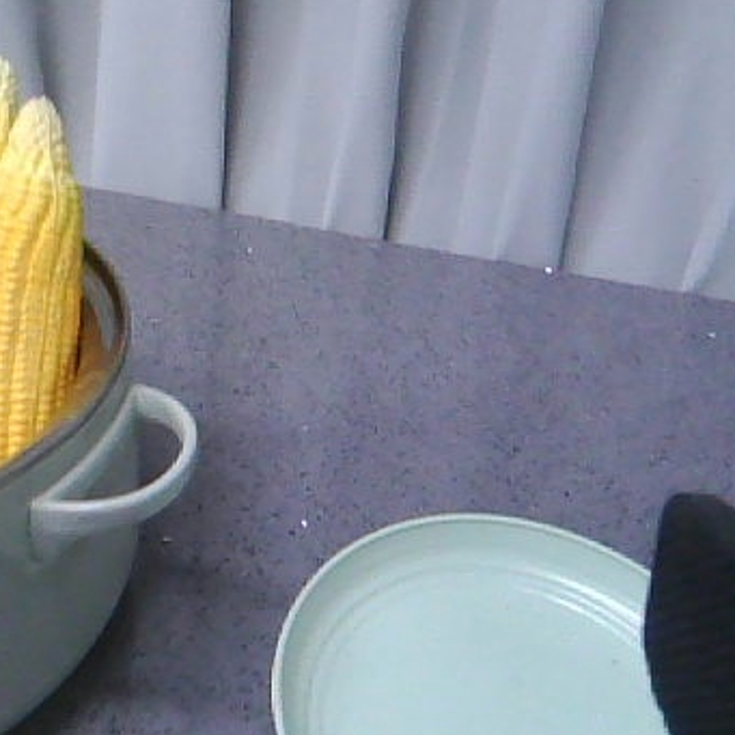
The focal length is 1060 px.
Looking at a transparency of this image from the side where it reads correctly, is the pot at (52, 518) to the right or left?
left

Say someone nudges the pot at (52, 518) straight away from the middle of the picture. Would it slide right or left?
left

